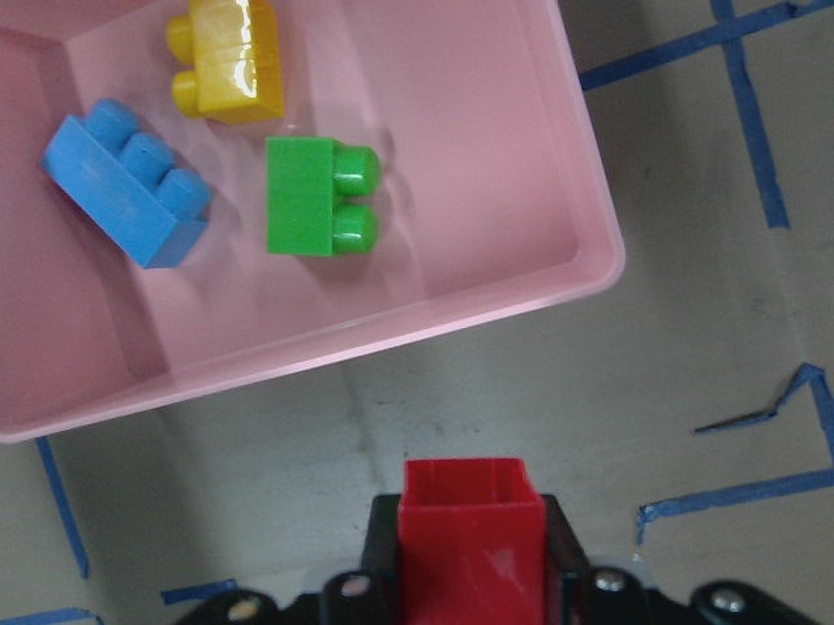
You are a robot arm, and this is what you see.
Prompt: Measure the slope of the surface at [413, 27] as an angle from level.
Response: ~0°

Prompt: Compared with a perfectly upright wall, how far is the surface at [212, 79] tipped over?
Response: ~88°

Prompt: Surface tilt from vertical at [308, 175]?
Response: ~88°

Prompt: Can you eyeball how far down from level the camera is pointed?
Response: ~76°

